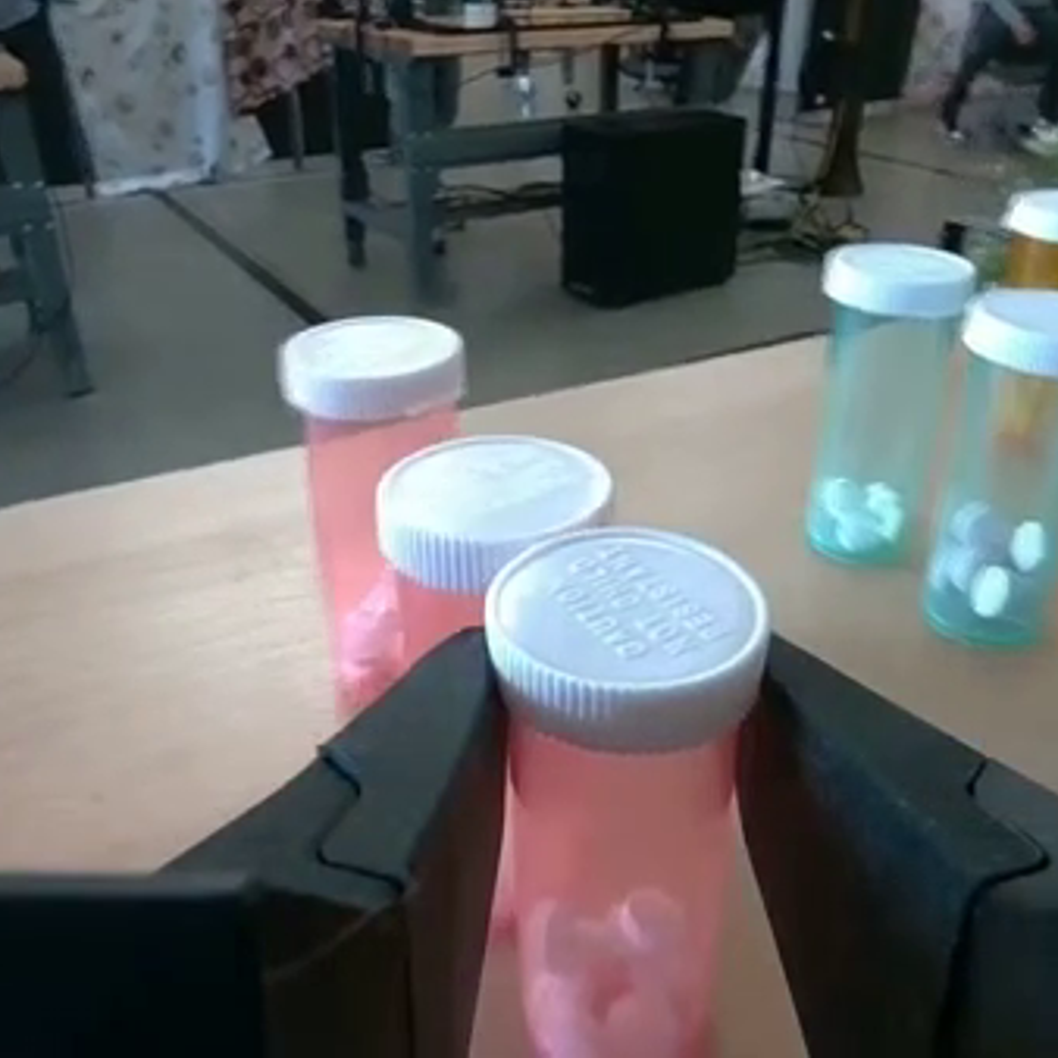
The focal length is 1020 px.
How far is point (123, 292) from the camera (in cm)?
345.3
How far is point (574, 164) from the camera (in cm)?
331.7
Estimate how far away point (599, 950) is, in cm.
11.0
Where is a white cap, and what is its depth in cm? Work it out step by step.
Position in the image: (630, 624)
Opposite edges: (489, 641), (768, 641)
Span in pixels = 768 − 489 = 279 px
True span ≈ 2.6 cm
Depth = focal length × true span ÷ span in pixels = 1020 × 2.6 ÷ 279 = 9.5 cm
